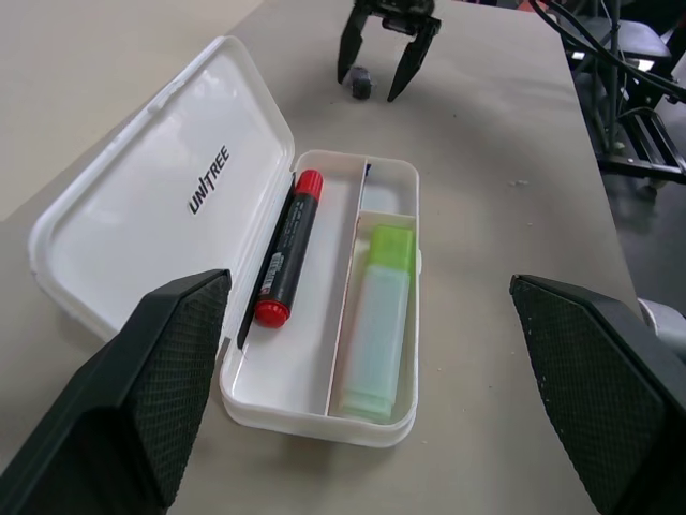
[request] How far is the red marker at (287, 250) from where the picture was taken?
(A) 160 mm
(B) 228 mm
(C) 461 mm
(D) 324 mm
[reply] B
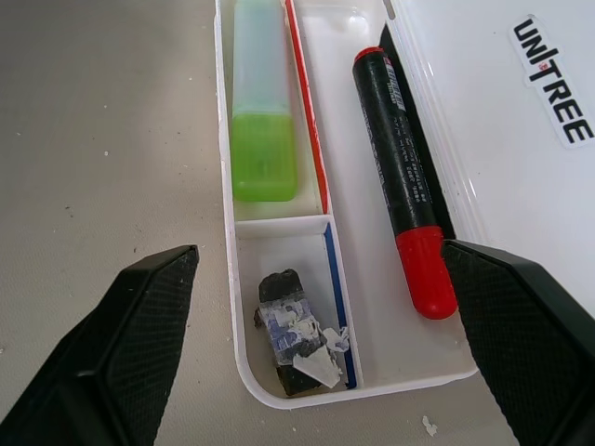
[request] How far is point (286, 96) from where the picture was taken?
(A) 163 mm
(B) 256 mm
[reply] A
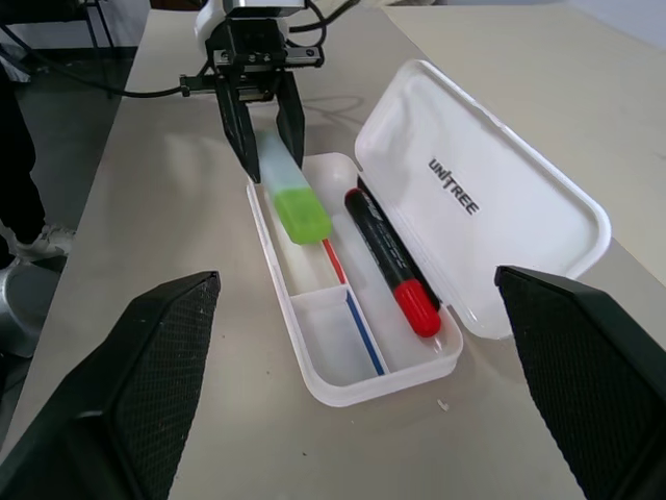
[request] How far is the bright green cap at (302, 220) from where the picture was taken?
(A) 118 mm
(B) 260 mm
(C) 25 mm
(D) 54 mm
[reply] B
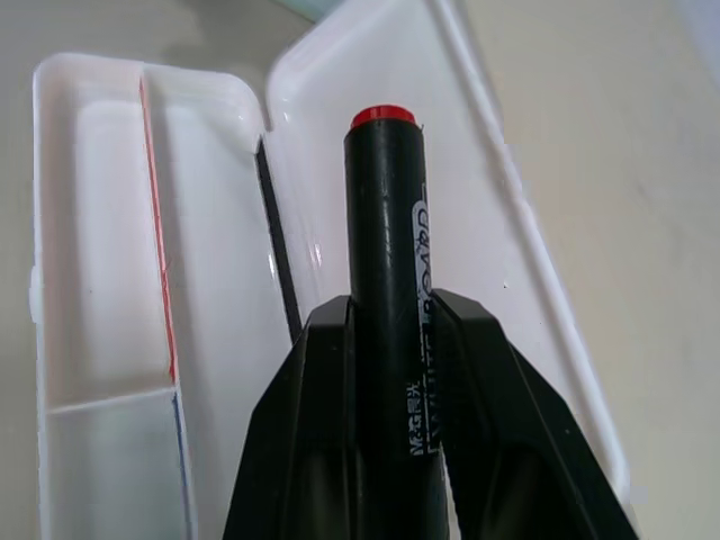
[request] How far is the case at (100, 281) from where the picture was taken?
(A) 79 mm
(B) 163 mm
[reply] B
